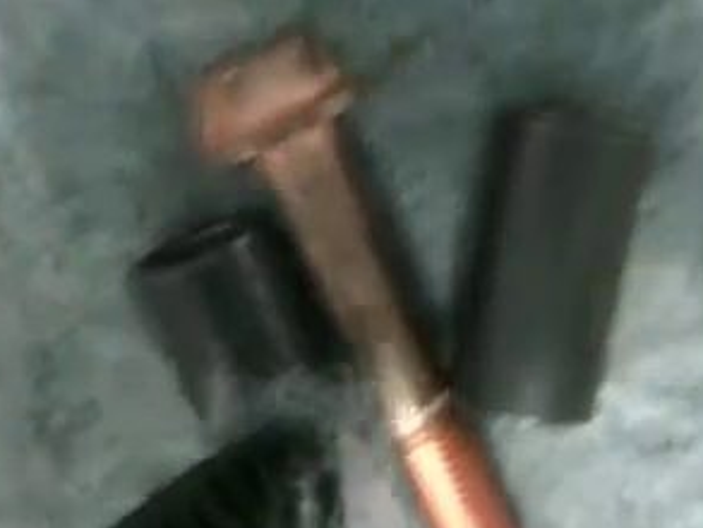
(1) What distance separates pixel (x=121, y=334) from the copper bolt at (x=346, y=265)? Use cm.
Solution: 3.1 centimetres.
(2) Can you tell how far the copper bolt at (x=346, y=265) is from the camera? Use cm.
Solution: 12.2 centimetres.
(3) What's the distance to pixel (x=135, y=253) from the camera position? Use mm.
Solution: 131 millimetres.
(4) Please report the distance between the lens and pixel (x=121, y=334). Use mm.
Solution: 134 millimetres.
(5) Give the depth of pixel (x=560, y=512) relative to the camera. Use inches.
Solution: 5.4 inches.
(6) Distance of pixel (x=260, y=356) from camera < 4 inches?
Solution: No.
